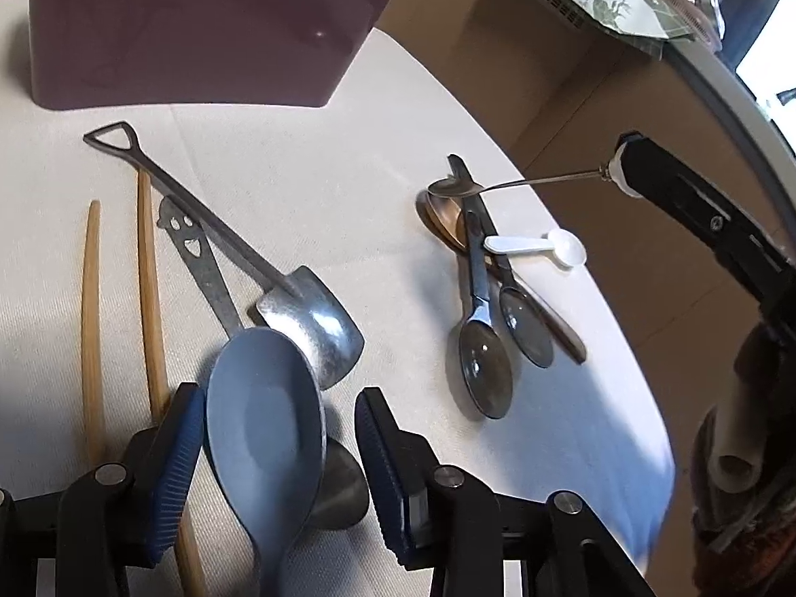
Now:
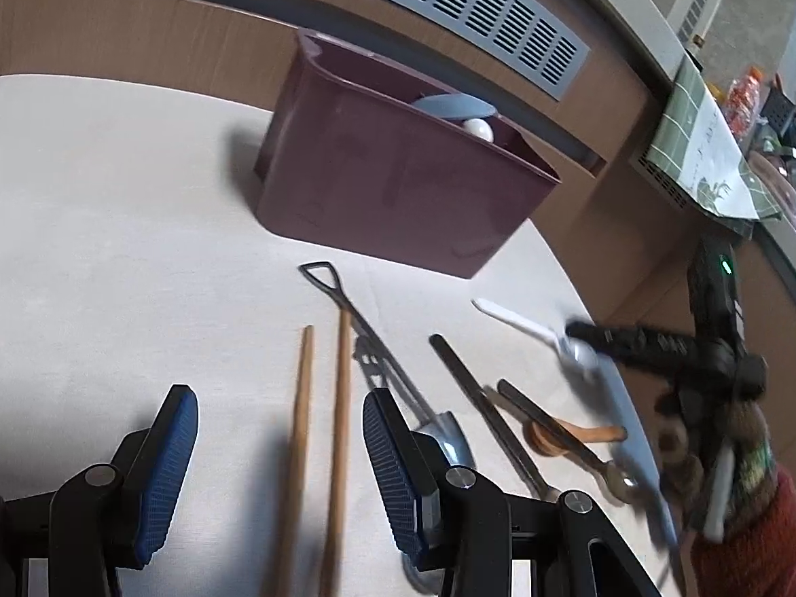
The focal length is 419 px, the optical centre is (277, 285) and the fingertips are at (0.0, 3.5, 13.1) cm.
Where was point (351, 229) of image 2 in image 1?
[156, 80]
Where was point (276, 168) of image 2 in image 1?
[34, 36]
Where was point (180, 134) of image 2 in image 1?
out of view
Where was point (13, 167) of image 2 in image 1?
out of view
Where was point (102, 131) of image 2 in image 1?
out of view
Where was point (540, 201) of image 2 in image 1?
out of view
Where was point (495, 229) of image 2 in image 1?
[332, 39]
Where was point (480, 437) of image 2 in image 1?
[356, 294]
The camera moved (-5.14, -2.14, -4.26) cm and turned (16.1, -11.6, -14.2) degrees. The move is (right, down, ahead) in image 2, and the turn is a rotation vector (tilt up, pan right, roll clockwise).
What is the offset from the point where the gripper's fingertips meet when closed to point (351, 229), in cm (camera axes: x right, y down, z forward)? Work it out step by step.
Match in image 1: (156, 80)
Lens distortion: too large to triangulate
Depth by eye ≈ 25.3 cm
Right of the camera = (x − centre x) × depth / focal length = (351 − 277) × 25.3 / 419 = 4.5 cm
Down from the camera = (y − centre y) × depth / focal length = (229 − 285) × 25.3 / 419 = -3.4 cm
Offset = (right, down, depth) − fingertips = (4.5, -3.4, 25.3) − (0.0, 3.5, 13.1) = (4.5, -6.9, 12.2) cm
Between the fingers? no
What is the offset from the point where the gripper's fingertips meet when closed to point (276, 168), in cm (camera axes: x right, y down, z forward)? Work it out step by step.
Match in image 1: (34, 36)
Lens distortion: too large to triangulate
Depth by eye ≈ 22.7 cm
Right of the camera ≈ -0.1 cm
Down from the camera ≈ -6.6 cm
Offset = (right, down, depth) − fingertips = (-0.1, -6.6, 22.7) − (0.0, 3.5, 13.1) = (-0.1, -10.1, 9.6) cm
Between the fingers? no
